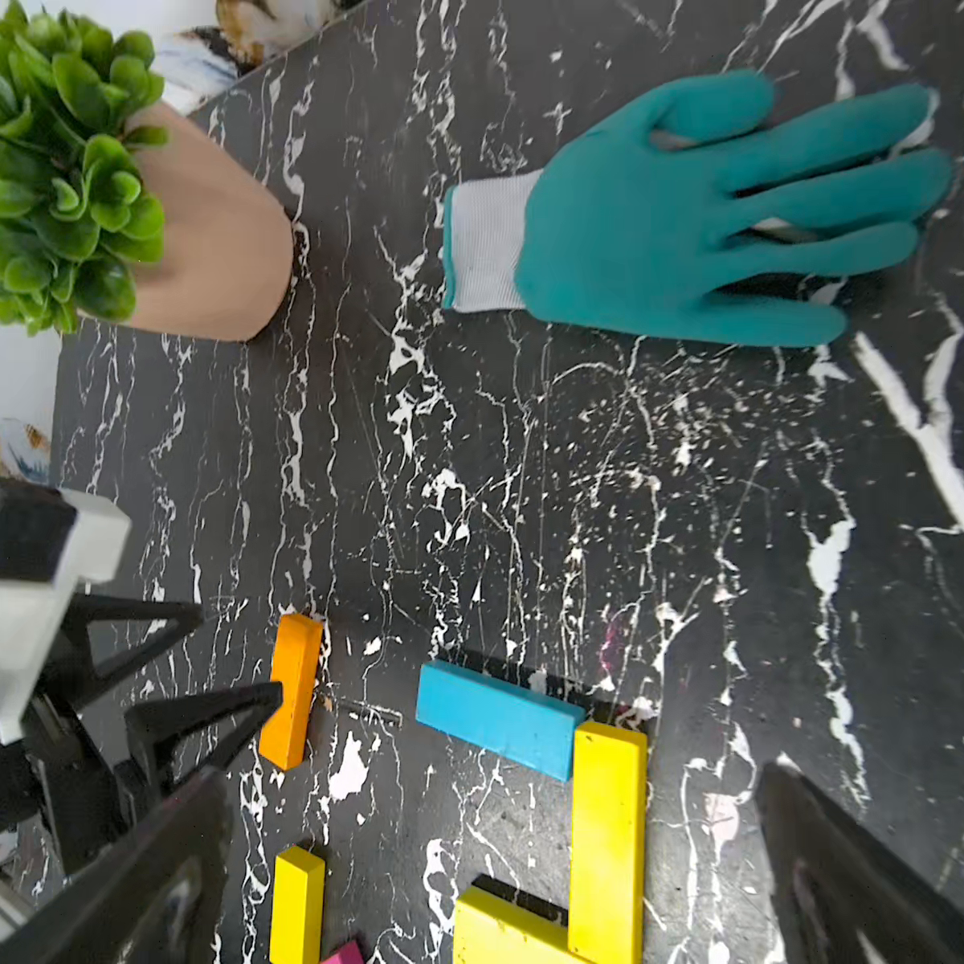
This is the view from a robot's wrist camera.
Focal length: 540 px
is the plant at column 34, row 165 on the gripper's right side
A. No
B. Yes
A
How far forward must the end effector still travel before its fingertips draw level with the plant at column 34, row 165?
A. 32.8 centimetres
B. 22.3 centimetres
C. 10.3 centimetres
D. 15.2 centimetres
B
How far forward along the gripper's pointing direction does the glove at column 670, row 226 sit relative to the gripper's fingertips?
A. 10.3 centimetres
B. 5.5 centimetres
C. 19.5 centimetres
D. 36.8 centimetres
C
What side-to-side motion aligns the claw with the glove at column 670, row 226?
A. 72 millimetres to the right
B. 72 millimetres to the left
A
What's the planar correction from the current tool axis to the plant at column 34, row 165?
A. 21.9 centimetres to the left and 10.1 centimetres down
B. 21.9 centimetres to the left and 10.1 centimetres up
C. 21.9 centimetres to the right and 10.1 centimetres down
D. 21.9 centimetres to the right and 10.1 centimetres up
B
